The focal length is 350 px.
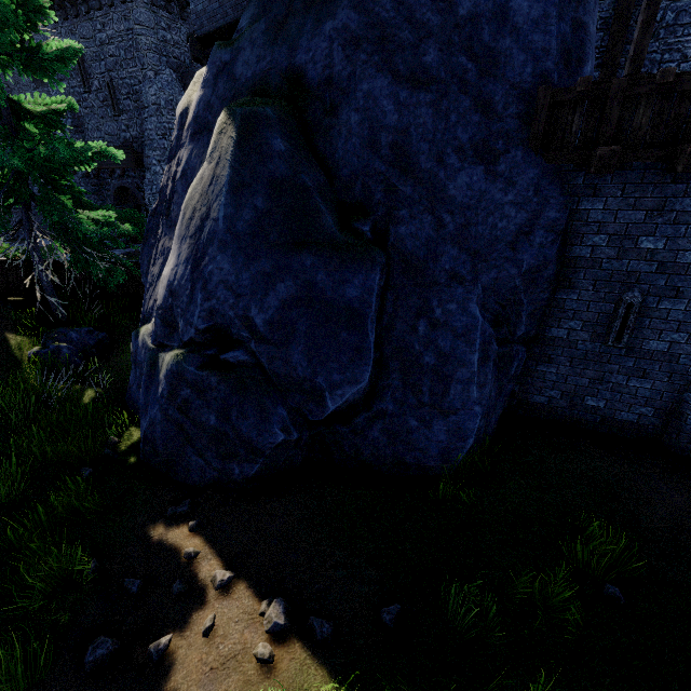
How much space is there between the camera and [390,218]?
579cm

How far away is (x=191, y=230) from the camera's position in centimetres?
590

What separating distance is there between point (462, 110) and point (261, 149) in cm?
324

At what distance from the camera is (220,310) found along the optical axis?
5414 millimetres

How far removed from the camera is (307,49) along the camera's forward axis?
630cm

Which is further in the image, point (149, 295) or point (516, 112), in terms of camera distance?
point (149, 295)

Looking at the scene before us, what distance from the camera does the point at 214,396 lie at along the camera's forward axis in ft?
18.3

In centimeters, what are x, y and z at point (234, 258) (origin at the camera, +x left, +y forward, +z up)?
(172, 538, 135)

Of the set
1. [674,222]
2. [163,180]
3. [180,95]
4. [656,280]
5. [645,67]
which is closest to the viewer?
[674,222]

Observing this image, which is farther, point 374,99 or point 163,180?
point 163,180

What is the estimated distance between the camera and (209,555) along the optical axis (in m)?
4.72

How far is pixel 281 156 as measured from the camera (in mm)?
5594

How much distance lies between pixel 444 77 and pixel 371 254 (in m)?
2.96

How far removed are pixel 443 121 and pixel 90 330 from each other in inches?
414

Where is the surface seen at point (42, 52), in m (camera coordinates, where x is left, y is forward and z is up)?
(7.25, 8.27, 7.02)

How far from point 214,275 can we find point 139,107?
75.6 feet

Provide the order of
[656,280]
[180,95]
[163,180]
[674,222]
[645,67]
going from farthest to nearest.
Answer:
[180,95]
[645,67]
[163,180]
[656,280]
[674,222]

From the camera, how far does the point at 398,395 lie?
5.84m

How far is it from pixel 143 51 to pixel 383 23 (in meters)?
21.4

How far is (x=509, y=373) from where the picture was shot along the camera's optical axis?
656 centimetres

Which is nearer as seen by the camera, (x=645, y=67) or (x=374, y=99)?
(x=374, y=99)

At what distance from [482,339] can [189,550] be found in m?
5.42

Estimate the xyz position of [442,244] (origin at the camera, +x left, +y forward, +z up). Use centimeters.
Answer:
(-157, 561, 164)
